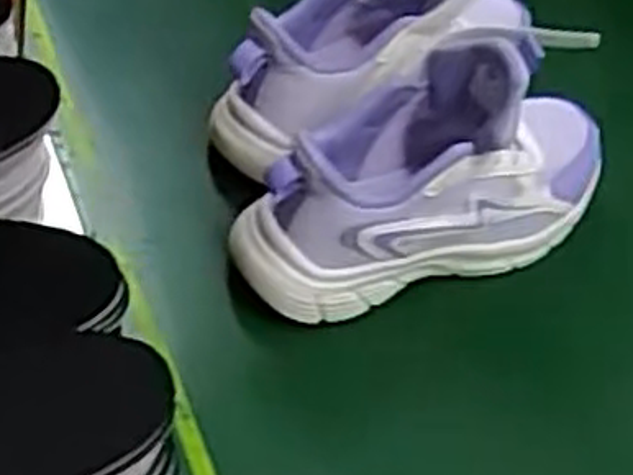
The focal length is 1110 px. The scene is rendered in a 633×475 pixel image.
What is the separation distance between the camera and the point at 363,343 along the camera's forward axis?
2.046 ft

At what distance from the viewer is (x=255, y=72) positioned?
621 millimetres

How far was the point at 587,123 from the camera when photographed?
0.676m

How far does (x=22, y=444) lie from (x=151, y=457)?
55 mm

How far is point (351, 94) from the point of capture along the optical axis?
624 mm

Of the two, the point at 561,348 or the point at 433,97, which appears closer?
the point at 433,97

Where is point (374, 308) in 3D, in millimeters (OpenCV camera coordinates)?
(32, 40, 630)

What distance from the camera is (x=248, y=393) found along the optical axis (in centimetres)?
60.2

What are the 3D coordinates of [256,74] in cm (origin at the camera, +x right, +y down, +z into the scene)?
(-3.4, -9.2, 62.2)

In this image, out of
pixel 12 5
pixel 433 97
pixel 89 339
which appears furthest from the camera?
pixel 433 97

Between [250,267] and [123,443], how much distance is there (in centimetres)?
16.9

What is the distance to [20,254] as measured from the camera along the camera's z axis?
0.521 metres

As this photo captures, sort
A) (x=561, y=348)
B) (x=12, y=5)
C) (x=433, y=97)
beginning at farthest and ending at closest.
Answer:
(x=561, y=348) → (x=433, y=97) → (x=12, y=5)

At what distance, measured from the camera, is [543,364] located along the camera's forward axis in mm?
684

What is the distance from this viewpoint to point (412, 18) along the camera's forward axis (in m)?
0.629

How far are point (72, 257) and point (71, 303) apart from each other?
0.028 meters

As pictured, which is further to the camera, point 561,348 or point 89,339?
point 561,348

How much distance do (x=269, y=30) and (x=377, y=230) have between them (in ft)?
0.409

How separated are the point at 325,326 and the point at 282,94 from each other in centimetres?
13.4

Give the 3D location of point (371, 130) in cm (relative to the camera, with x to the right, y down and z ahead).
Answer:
(3.0, -6.0, 62.0)

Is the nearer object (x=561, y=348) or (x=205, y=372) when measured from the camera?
(x=205, y=372)

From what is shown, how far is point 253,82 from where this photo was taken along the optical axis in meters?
0.628

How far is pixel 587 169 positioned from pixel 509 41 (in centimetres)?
13.0
